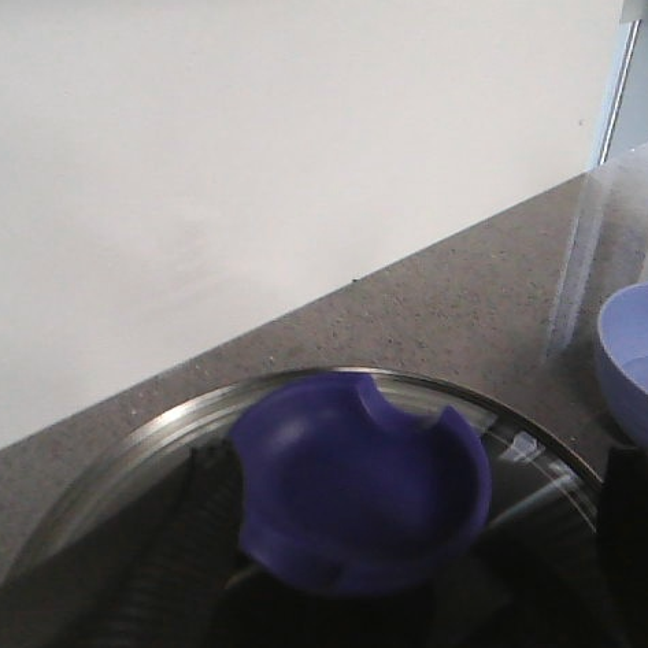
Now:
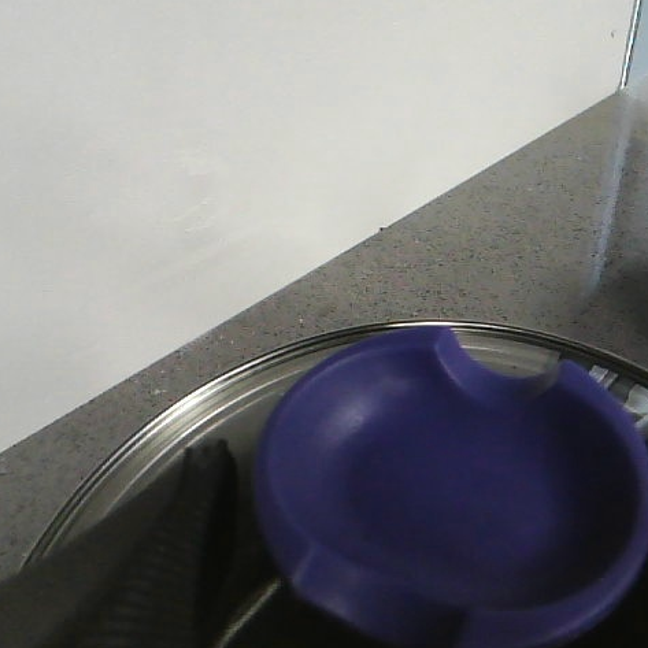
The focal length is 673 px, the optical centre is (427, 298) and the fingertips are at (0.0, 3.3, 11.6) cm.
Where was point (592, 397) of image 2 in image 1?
[462, 433]
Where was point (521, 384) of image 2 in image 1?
[416, 420]
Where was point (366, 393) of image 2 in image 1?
[302, 418]
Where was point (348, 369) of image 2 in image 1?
[290, 399]
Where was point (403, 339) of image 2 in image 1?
[334, 379]
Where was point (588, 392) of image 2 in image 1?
[460, 429]
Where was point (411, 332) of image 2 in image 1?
[341, 375]
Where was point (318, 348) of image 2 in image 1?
[277, 382]
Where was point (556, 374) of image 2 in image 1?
[440, 414]
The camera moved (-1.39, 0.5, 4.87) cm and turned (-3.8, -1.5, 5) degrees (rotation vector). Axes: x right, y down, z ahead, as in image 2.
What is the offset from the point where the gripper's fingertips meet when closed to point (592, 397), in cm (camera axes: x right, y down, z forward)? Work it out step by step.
In image 1: (462, 433)
Lens distortion: small
Corrected for the turn = (462, 433) rotated by (3.8, 1.5, -5) degrees = (489, 383)
Parallax in x = 489 - 592 = -103 px
Pixels from centre = 489 - 427 = 62 px
Depth = (focal length · move right - pixels from centre · move ahead) / parallax = (673 · (-1.39) - 62 · 4.87) / (-103) = (-935.47 - 301.94) / (-103) = -1237.41 / (-103) = 12.0 cm
Right of the camera = (x - centre x) · depth / focal length = (592 - 427) · 12.0 / 673 = 2.9 cm
Down from the camera = (y - centre y) · depth / focal length = (397 - 298) · 12.0 / 673 = 1.8 cm
From the fingertips = (right, down, depth) - fingertips = (2.9, 1.8, 12.0) - (0.0, 3.3, 11.6) = (2.9, -1.5, 0.4) cm
Between the fingers? maybe
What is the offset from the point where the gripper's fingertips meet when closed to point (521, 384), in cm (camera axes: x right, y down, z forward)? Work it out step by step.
In image 1: (416, 420)
Lens distortion: small
Corrected for the turn = (416, 420) rotated by (3.8, 1.5, -5) degrees = (442, 374)
Parallax in x = 442 - 521 = -79 px
Pixels from centre = 442 - 427 = 15 px
Depth = (focal length · move right - pixels from centre · move ahead) / parallax = (673 · (-1.39) - 15 · 4.87) / (-79) = (-935.47 - 73.05) / (-79) = -1008.52 / (-79) = 12.8 cm
Right of the camera = (x - centre x) · depth / focal length = (521 - 427) · 12.8 / 673 = 1.8 cm
Down from the camera = (y - centre y) · depth / focal length = (384 - 298) · 12.8 / 673 = 1.6 cm
From the fingertips = (right, down, depth) - fingertips = (1.8, 1.6, 12.8) - (0.0, 3.3, 11.6) = (1.8, -1.7, 1.2) cm
Between the fingers? no
